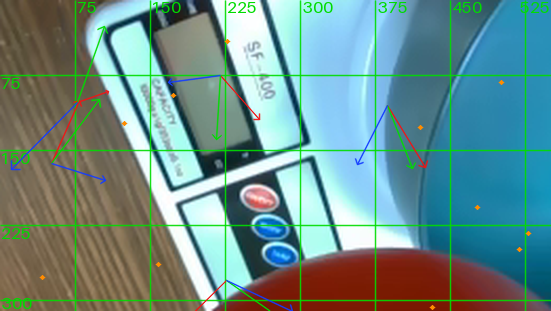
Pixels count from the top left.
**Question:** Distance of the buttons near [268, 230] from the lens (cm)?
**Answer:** about 27.7 cm

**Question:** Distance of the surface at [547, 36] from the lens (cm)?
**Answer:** about 25.3 cm

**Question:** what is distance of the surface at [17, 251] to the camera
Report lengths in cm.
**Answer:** about 26.8 cm

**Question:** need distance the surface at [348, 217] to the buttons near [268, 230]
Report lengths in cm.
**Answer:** about 3.2 cm

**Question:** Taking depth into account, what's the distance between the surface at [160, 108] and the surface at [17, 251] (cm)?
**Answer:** about 8.8 cm

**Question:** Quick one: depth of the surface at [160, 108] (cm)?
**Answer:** about 24.6 cm

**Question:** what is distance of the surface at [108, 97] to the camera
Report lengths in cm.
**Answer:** about 25.6 cm

